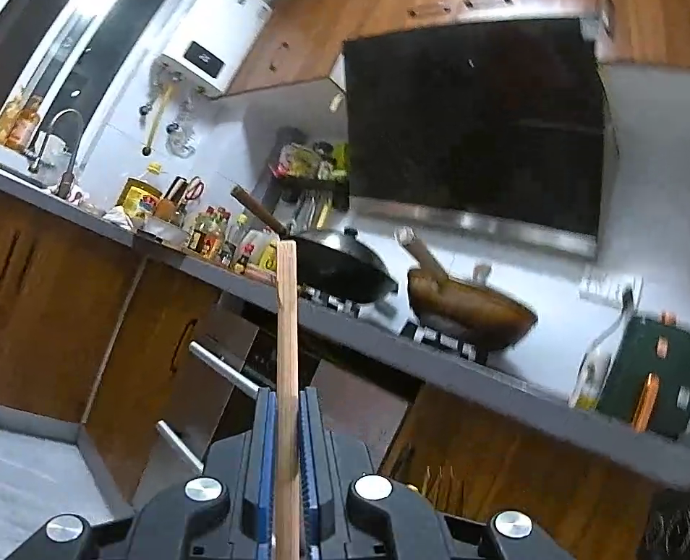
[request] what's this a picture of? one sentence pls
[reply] A tilted view of a kitchen with pans on the stove, bottles along the counter, and a gripper holding a thin wooden stick in front.
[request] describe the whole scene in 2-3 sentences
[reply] It's a home kitchen with wood-fronted cabinets and a long grey counter, seen at a tilt. Two pans sit on the stove under a big dark range hood, with bottles and a sink off to the left and a dark green appliance on the right. A dark gripper in the foreground holds a thin wooden stick upright.
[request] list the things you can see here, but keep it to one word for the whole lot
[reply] Kitchenware
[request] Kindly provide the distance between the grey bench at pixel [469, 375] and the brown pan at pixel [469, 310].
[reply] 29.9 cm
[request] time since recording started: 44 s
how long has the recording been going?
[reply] It's been going for 44 seconds.
